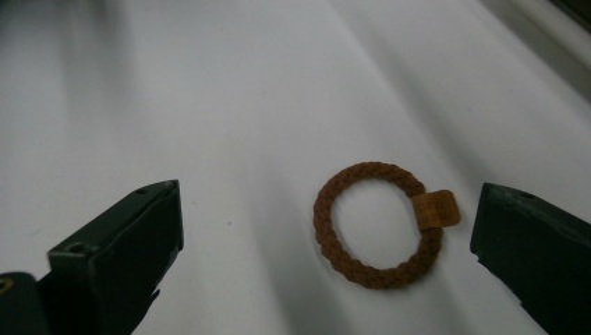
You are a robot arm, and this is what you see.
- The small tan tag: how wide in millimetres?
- 15 mm
